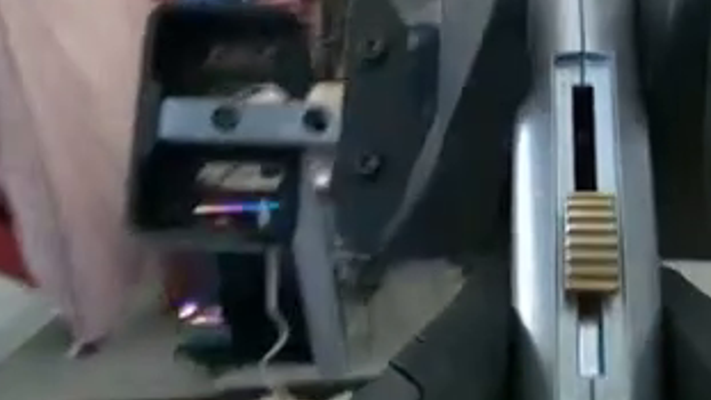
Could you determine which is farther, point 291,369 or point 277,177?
point 291,369

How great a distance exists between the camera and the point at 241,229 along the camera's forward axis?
0.20m

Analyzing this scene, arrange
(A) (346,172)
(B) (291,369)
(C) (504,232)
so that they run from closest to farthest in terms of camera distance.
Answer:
(C) (504,232)
(A) (346,172)
(B) (291,369)

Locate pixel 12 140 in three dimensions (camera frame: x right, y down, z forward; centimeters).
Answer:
(-101.7, -18.4, 247.5)

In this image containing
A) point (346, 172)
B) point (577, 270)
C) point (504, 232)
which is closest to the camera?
point (577, 270)

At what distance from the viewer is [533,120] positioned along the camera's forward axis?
100mm

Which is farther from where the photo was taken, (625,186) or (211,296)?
(211,296)

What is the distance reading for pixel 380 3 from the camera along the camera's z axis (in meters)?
0.17

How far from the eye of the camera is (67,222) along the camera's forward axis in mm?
2666

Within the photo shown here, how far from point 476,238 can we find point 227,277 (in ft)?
8.05

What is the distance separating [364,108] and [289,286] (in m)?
2.33

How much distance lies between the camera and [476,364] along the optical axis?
2.93 inches

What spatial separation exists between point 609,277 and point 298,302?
7.826ft

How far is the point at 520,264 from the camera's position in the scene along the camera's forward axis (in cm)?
9.1

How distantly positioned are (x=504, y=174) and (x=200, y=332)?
259.5 cm

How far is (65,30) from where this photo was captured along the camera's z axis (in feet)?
8.46

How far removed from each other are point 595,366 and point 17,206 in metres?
2.75

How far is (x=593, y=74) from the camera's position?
97mm

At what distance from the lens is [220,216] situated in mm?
195

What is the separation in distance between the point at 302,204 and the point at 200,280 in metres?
2.54

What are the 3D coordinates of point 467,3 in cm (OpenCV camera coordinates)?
(1.7, -3.1, 11.4)

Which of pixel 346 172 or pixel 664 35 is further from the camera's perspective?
pixel 346 172

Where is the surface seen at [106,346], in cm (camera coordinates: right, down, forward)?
(-86.3, 51.8, 286.8)
